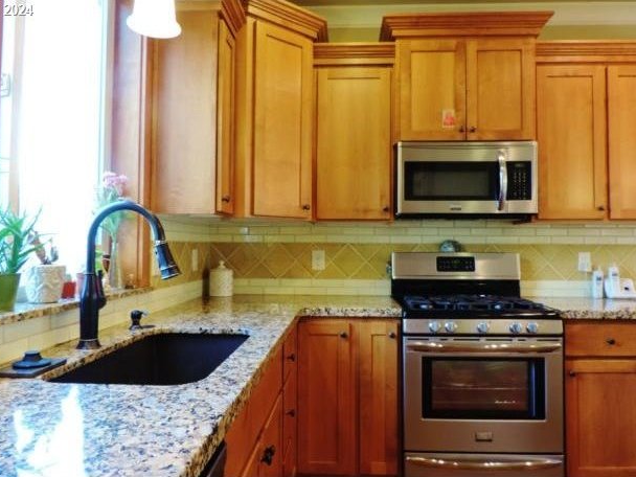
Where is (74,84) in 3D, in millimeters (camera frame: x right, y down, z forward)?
(-971, -616, 1746)

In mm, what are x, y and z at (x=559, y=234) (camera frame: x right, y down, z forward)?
(1501, -23, 2715)

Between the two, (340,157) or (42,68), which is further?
(340,157)

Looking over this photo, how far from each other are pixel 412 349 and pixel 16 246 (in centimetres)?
165

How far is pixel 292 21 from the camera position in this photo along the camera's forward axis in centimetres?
230

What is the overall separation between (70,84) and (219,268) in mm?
1262

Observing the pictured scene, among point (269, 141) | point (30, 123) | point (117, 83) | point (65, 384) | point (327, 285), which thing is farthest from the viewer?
point (327, 285)

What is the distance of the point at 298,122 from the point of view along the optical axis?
234 cm

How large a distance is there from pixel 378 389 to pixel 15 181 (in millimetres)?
1750

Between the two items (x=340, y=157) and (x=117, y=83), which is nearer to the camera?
(x=117, y=83)

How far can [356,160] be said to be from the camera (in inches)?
96.6

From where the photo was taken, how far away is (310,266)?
275cm

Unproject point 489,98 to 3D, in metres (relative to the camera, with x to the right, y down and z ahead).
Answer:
(0.93, -0.76, 2.38)

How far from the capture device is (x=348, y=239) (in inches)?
108

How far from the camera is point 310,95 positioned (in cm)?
239

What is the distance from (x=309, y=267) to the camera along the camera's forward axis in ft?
9.04

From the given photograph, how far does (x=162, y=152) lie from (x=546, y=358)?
2027 millimetres

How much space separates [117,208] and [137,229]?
2.21 feet

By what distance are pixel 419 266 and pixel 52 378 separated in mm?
2029

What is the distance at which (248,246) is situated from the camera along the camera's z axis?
9.13 feet

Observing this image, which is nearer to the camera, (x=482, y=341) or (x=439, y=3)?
(x=482, y=341)

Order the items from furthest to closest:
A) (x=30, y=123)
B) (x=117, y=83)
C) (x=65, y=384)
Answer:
1. (x=117, y=83)
2. (x=30, y=123)
3. (x=65, y=384)

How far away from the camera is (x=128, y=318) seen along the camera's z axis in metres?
1.78
